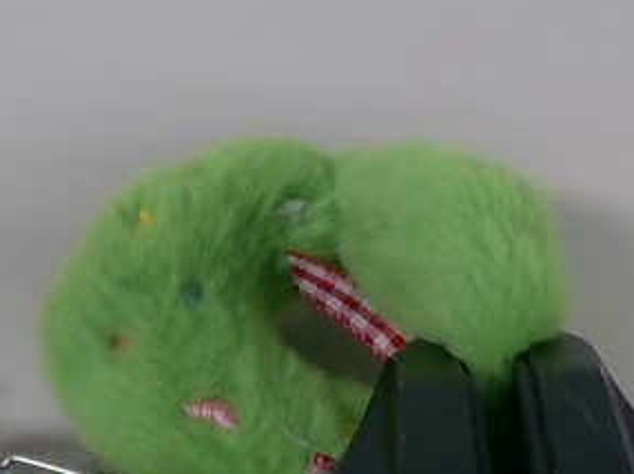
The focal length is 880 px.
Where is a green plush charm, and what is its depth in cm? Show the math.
Pixel: (253, 320)
Endpoints: (82, 435), (493, 164)
Apparent size = sqrt((493 - 82)^2 + (435 - 164)^2) = 492 px
True size: about 5.7 cm
Depth = focal length * true size / apparent size = 880 * 5.7 / 492 = 10.2 cm
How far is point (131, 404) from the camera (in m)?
0.10
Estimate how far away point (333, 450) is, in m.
0.10
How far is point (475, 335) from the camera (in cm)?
8.7
